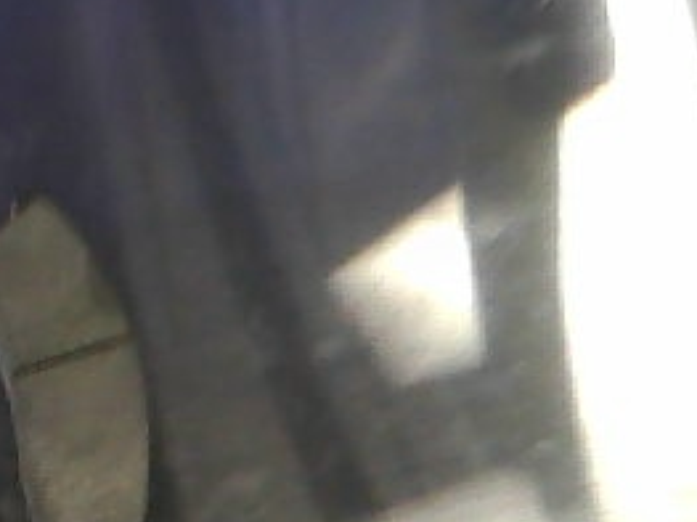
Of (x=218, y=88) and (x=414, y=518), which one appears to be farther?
(x=218, y=88)

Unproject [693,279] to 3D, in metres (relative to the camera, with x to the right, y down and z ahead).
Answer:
(0.107, 0.005, 0.416)

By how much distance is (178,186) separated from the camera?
0.399 m

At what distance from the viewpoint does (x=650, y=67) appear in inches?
17.85

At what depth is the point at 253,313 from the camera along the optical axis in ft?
1.259

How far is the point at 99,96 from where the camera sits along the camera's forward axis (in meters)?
0.409

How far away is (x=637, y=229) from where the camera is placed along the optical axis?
421 millimetres

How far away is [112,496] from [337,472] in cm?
6.2

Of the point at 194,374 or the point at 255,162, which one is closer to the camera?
the point at 194,374

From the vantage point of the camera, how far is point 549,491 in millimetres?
375

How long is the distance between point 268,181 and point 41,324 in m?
0.085

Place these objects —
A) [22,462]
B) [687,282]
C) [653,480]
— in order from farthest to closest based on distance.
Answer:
1. [687,282]
2. [653,480]
3. [22,462]

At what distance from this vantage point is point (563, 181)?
425 mm

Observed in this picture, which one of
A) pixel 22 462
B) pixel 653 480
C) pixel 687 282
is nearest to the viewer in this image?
pixel 22 462

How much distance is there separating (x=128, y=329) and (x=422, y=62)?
14.1 centimetres

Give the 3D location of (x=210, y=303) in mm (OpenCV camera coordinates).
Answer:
(-40, 12, 383)

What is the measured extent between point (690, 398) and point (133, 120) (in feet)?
0.613

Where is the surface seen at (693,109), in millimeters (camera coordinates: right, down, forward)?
(117, -52, 447)

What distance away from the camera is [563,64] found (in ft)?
1.467

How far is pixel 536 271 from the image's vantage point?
1.337 feet

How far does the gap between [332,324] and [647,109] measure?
0.457ft
